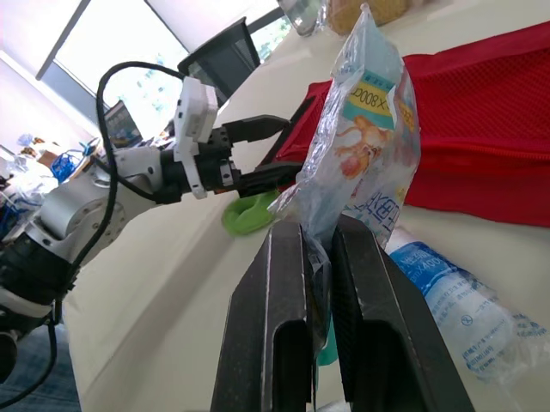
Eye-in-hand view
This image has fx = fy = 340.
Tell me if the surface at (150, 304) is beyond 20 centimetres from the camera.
Yes
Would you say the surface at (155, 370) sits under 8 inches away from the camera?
No
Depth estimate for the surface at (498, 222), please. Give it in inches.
7.9 inches
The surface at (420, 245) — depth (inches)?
7.7 inches
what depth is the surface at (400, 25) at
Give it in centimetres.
46.7 centimetres
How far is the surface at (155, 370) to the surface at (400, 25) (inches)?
20.5 inches
